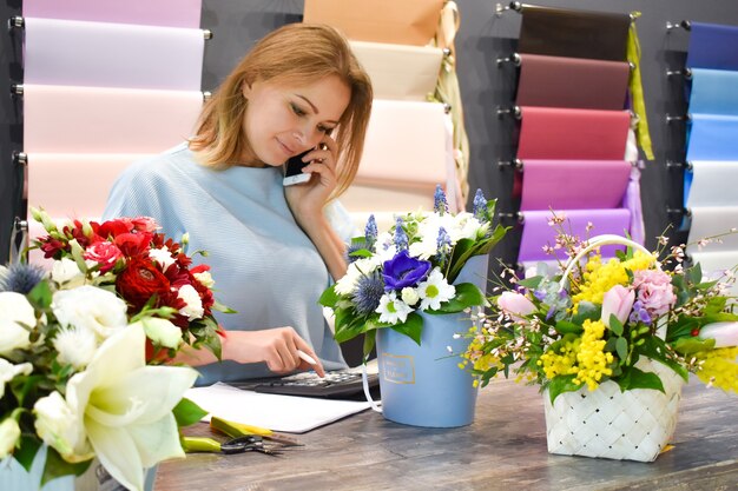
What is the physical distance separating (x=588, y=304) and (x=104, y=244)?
2.39ft

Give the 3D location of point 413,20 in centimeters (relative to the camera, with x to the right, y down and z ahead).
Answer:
(17, -86, 366)

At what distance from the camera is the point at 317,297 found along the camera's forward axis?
2.51 metres

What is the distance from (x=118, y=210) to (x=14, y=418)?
1.52 meters

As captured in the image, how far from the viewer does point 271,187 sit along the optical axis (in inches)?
99.4

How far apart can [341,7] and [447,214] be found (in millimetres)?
2004

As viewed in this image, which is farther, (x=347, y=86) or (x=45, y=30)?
(x=45, y=30)

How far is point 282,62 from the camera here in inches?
92.0

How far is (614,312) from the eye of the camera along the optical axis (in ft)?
4.65

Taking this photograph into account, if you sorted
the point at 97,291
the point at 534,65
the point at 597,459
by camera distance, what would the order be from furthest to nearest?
the point at 534,65 → the point at 597,459 → the point at 97,291

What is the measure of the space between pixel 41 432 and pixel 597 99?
12.1ft

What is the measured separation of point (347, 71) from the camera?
2.43 metres

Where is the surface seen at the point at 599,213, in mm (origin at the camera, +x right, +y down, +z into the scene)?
(995, -137, 4141)

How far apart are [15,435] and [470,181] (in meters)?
3.36

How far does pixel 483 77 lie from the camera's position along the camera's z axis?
13.3ft

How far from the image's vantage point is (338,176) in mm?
2660

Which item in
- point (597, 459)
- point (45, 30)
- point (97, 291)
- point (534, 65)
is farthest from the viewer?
point (534, 65)

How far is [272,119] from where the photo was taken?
2.36 meters

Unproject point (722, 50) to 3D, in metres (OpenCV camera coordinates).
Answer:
(1.63, -0.90, 4.43)

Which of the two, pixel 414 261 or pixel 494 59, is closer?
pixel 414 261

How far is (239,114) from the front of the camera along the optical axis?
2.44 metres

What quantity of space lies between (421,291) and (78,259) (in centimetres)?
74

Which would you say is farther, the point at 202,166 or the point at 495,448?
the point at 202,166
